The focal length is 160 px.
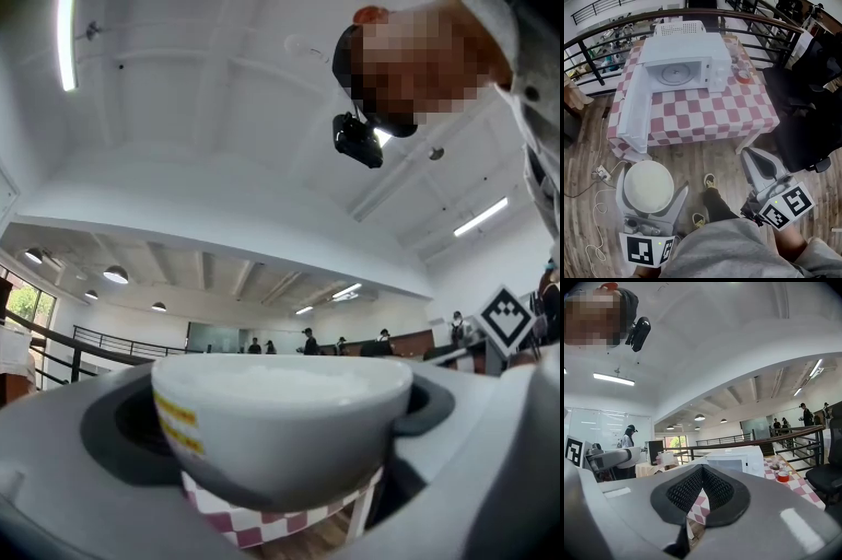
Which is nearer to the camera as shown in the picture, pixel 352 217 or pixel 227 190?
pixel 227 190

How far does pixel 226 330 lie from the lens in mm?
6404

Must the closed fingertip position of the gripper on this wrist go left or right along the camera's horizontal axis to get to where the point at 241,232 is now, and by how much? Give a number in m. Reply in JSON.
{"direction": "left", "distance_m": 0.442}

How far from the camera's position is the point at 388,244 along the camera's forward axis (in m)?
3.19

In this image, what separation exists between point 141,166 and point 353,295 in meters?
5.95

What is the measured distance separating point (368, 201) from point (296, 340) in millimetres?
5483

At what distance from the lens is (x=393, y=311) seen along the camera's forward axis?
4758 mm

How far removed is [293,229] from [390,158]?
1.99 metres

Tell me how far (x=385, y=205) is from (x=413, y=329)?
145.34 inches

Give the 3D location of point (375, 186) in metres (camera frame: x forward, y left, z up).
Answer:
(2.498, -1.718, 1.667)

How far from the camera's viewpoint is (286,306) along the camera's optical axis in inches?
271.34

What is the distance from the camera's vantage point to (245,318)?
6649 mm

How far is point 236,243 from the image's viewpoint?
67.59 inches

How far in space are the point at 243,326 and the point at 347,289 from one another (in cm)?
426.2

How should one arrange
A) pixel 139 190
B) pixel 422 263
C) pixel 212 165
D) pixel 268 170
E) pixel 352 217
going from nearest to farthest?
pixel 139 190
pixel 212 165
pixel 268 170
pixel 352 217
pixel 422 263

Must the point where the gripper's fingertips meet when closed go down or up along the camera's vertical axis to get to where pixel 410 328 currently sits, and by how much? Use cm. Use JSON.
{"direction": "down", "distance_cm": 139.9}

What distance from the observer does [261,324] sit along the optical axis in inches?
265.62

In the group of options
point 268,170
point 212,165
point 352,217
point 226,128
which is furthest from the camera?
point 352,217

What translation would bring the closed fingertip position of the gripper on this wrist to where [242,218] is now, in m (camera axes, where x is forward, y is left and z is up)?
(1.768, 0.454, 0.796)

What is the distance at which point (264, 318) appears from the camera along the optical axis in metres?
6.85

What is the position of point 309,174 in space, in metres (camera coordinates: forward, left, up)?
(2.411, -0.481, 1.723)

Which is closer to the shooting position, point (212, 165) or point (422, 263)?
point (212, 165)

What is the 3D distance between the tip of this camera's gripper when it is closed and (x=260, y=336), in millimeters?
6828

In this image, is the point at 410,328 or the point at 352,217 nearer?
the point at 352,217

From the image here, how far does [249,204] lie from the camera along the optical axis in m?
2.00

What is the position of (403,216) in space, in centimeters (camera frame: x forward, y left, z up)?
(292.7, -261.3, 135.1)

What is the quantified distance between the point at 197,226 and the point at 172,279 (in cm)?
522.8
